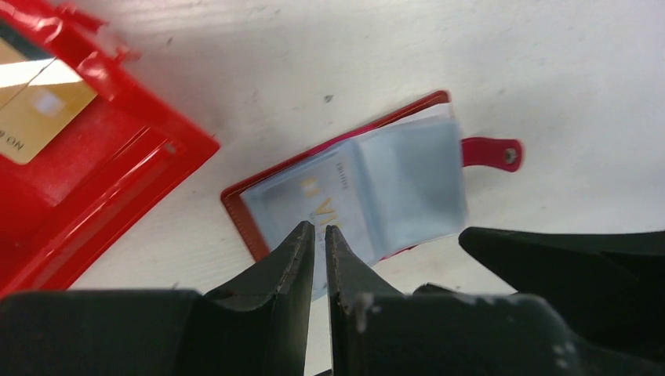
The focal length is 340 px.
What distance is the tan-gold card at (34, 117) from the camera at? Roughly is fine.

0.14 metres

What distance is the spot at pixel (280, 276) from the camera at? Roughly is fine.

0.09 metres

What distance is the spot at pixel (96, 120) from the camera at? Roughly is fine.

0.16 metres

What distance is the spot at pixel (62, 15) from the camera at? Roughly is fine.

0.09 metres

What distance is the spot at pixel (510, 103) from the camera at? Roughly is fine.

0.25 metres

